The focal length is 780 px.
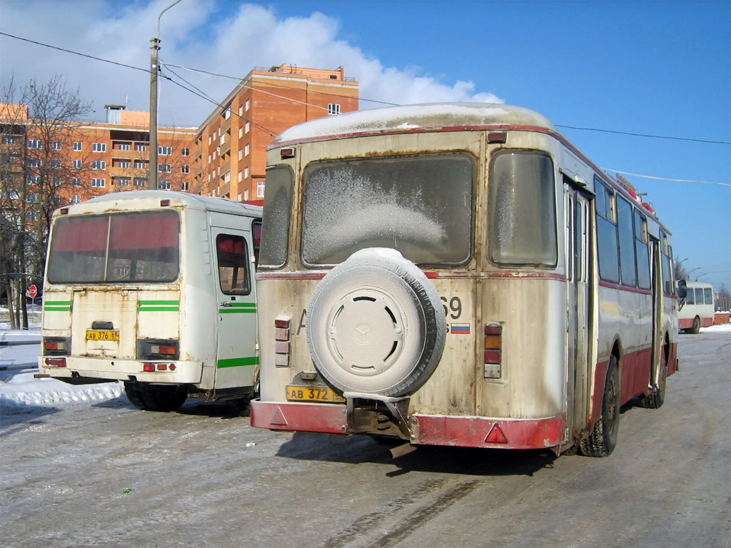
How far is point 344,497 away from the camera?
6.21 meters

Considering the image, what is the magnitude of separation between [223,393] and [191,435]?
0.94m

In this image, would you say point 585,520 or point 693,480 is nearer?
point 585,520

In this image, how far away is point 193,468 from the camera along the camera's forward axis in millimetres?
7383

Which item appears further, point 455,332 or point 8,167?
point 8,167

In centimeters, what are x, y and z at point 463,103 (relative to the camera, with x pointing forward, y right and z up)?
(649, 82, 142)

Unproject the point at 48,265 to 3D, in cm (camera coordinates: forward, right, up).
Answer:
(1077, -439, 12)

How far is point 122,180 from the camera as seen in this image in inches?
3086

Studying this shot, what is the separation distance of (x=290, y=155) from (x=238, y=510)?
10.1ft

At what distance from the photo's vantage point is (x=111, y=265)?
10.3 meters

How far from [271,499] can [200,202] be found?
5.10m

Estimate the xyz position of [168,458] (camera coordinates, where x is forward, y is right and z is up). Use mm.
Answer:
(7910, -2010, -1879)

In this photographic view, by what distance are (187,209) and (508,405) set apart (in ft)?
18.4

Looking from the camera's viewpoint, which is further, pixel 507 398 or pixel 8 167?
pixel 8 167

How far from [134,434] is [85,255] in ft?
8.72

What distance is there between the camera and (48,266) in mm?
10734

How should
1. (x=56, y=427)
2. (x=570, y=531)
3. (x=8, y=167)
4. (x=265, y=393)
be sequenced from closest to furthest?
(x=570, y=531) < (x=265, y=393) < (x=56, y=427) < (x=8, y=167)

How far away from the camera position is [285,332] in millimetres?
6758

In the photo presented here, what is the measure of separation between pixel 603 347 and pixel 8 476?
5.74 metres

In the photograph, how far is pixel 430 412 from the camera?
613cm

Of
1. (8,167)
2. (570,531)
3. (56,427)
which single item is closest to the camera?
(570,531)

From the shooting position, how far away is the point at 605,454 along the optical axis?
8023 mm

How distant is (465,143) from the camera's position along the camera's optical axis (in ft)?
20.6
